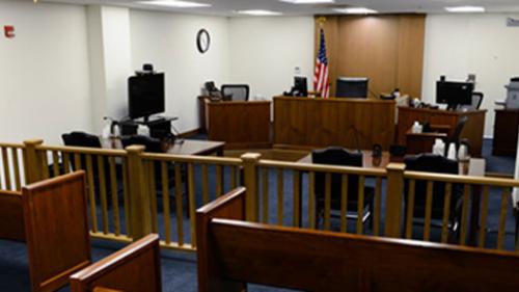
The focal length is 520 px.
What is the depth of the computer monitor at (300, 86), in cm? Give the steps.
Edges: (302, 75), (303, 96)
Real size ~ 34.1 cm
Size in pixels = sqrt((303 - 302)**2 + (96 - 75)**2) = 21 px
Distance = focal length * real size / size in pixels = 520 * 34.1 / 21 = 844.4 cm
